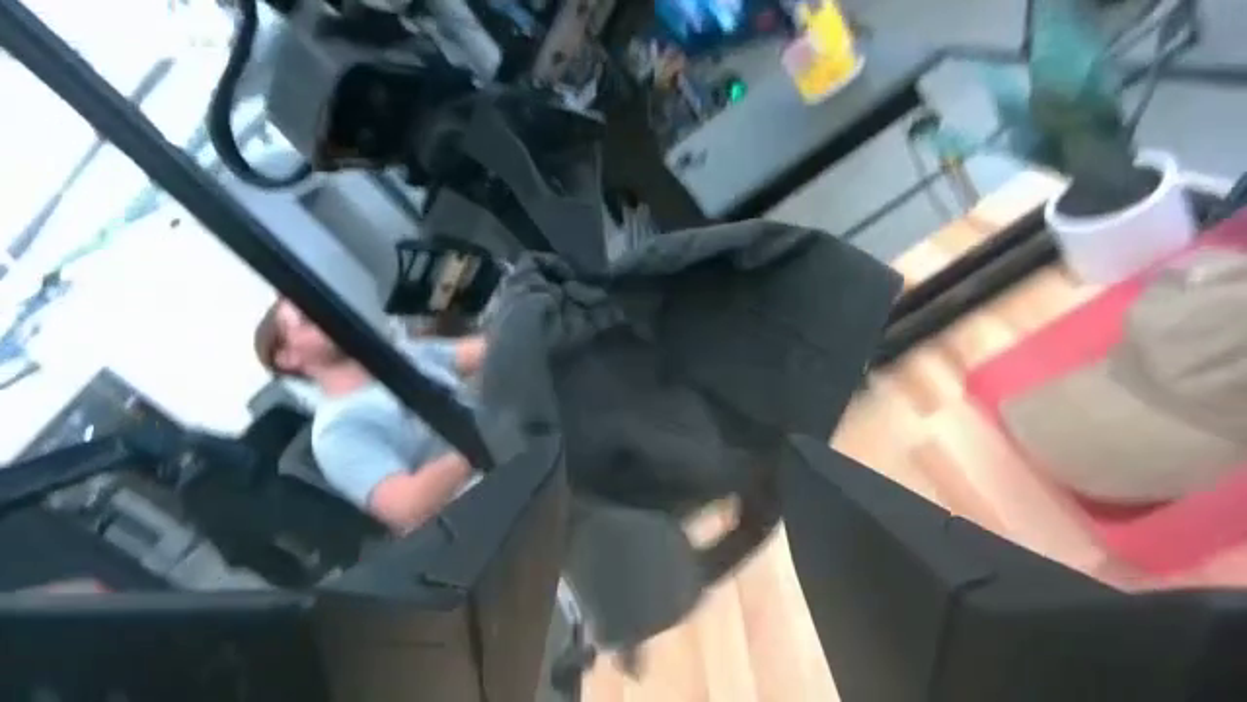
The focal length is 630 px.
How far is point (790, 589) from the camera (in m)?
0.57
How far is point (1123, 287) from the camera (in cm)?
48.7
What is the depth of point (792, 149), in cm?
97.8
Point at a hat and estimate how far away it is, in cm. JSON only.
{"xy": [1133, 428], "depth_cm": 40.8}
